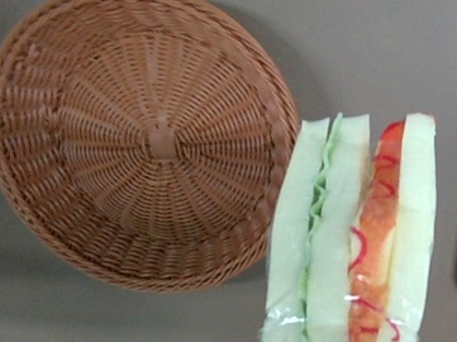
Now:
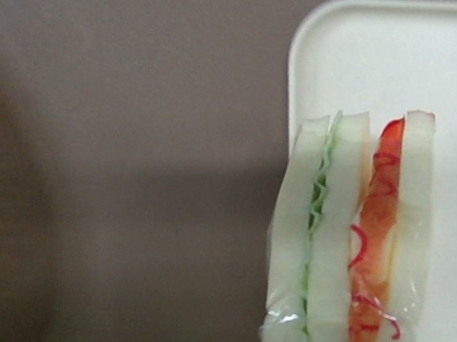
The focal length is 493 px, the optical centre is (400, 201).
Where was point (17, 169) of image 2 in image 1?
hidden
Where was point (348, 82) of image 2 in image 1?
out of view
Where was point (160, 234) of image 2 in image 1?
hidden
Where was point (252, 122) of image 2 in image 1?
out of view
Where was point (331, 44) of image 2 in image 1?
out of view
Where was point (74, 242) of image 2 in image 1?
hidden
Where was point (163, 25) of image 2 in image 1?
[422, 60]
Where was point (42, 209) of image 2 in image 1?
hidden
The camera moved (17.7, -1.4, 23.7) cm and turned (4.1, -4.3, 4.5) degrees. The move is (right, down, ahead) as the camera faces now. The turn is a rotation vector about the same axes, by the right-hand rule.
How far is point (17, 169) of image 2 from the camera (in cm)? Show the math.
In image 1: hidden, so can't triangulate
Estimated depth ≈ 28.3 cm
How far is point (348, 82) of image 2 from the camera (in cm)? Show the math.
In image 1: out of view, so can't triangulate
Estimated depth ≈ 26.5 cm
